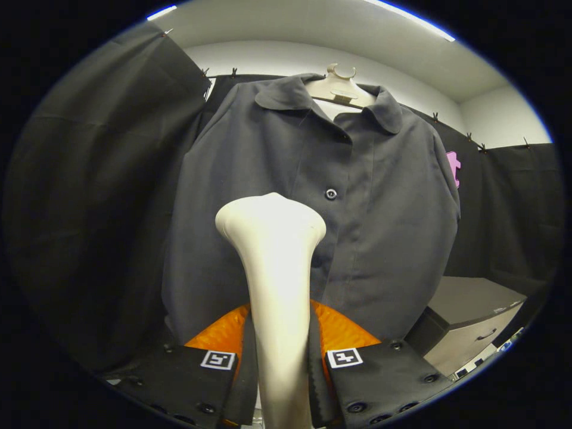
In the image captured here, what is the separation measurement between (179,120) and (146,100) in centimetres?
29.8

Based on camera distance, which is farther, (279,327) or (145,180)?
(145,180)

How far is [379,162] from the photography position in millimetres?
252

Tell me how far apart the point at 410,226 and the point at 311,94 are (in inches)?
11.70

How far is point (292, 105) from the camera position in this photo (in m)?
0.254

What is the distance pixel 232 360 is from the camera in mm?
57

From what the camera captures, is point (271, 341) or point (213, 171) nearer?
point (271, 341)

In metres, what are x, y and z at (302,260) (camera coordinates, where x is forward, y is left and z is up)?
(0.123, -0.011, -0.034)

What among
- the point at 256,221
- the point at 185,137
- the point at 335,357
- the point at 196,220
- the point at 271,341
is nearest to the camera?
the point at 335,357

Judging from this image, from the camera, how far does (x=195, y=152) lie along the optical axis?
0.236m

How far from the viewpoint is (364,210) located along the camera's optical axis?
0.803 feet

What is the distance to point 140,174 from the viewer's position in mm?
621

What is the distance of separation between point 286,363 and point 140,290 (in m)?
0.972

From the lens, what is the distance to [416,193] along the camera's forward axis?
0.249 m

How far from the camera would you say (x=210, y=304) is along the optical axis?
0.761 feet

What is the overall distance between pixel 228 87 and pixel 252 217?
1401mm

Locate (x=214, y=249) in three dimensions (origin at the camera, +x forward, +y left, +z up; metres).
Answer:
(0.239, 0.093, -0.052)

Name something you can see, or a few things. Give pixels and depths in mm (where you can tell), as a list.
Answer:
- button placket [330, 194]: 244 mm
- white garment steamer [275, 268]: 114 mm
- drawer handle [485, 336]
- dark grey buttoned shirt [373, 226]: 243 mm
- pale hanger [339, 89]
